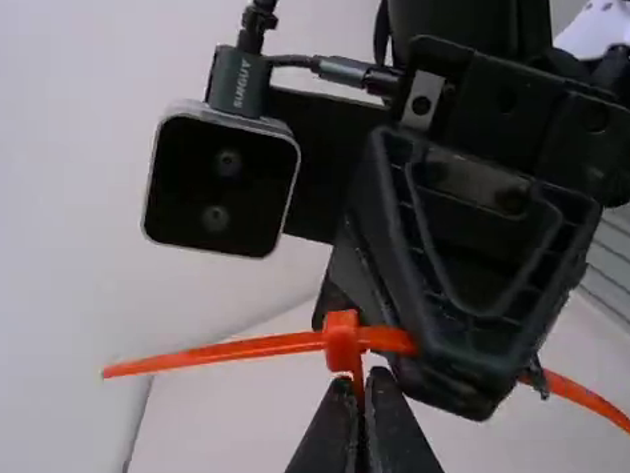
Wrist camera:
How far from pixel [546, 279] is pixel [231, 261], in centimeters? 84.8
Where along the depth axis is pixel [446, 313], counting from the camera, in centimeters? 9.5
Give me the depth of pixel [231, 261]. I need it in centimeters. 93.6
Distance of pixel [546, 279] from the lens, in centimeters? 11.1
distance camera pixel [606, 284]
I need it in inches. 24.8
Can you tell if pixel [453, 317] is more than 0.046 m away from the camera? yes
